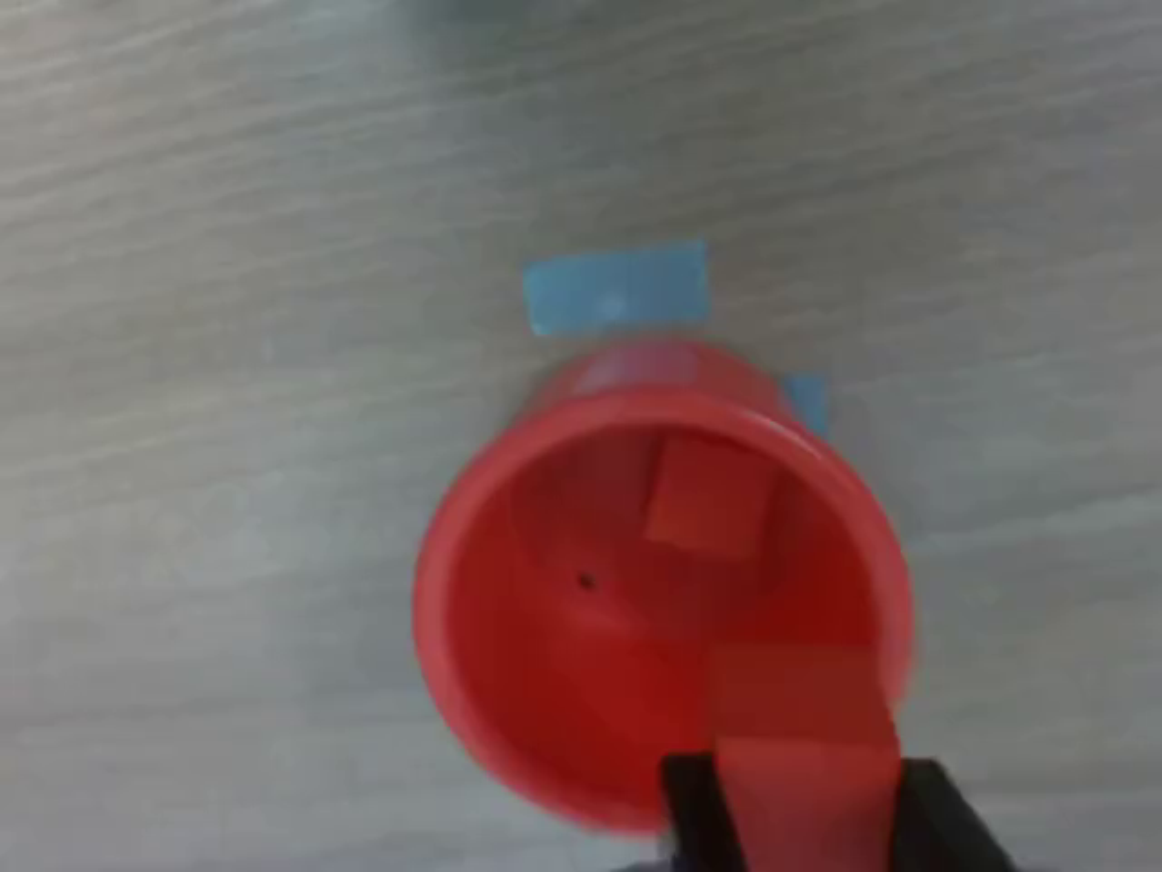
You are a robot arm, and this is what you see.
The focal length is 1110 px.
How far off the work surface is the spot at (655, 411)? About 7.3 cm
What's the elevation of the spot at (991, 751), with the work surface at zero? About 0.0 cm
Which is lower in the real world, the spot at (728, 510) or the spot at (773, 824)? The spot at (728, 510)
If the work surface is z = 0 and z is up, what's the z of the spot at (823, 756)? About 13.8 cm
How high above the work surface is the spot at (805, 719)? About 13.1 cm
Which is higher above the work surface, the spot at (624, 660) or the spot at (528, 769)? The spot at (528, 769)
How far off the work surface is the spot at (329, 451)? About 0.0 cm
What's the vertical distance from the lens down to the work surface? About 26.3 cm
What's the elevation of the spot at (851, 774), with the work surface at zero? About 13.9 cm
